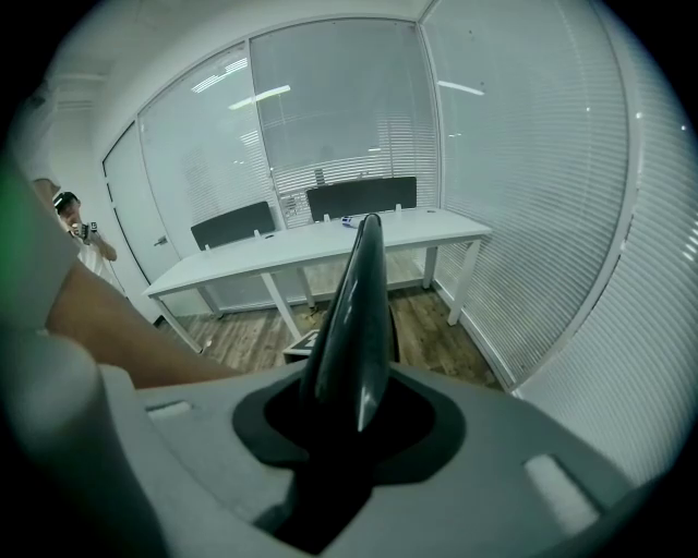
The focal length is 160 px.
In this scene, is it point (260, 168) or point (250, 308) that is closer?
point (260, 168)

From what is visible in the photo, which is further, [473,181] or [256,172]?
[256,172]

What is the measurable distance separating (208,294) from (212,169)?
4.088ft

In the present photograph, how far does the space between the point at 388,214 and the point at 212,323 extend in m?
2.10

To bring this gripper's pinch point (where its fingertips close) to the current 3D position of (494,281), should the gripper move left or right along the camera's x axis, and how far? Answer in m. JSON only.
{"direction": "right", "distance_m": 0.835}

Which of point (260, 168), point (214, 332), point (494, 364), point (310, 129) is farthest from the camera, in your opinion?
point (214, 332)

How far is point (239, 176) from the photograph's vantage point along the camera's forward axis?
95.7cm

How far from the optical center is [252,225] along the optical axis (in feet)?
3.71

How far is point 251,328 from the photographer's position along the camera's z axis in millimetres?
1382

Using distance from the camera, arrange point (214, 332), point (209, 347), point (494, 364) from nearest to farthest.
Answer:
point (494, 364)
point (209, 347)
point (214, 332)

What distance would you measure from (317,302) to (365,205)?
3.257ft

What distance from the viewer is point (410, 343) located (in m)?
1.06

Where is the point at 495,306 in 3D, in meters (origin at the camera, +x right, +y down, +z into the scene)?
(0.852, 0.169, 0.778)

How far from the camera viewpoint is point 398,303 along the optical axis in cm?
140.8

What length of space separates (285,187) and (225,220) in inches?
22.09

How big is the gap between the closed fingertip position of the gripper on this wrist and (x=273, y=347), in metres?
1.35

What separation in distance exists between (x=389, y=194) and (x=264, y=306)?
156.6cm

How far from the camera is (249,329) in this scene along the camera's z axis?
1373mm

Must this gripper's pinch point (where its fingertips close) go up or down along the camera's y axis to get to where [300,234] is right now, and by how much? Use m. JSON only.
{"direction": "up", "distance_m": 0.326}

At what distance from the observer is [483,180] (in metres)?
0.69

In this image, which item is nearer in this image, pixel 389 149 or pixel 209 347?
pixel 389 149

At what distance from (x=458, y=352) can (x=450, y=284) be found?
1.893ft

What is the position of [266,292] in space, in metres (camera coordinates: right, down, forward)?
(-0.833, 0.143, 1.516)

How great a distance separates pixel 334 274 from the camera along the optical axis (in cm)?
149.7

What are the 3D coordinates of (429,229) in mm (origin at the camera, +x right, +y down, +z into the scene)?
(399, -250, 777)

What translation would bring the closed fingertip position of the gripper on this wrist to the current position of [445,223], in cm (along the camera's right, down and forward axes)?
(53.7, -35.8, 71.9)

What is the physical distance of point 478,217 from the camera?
2.681ft
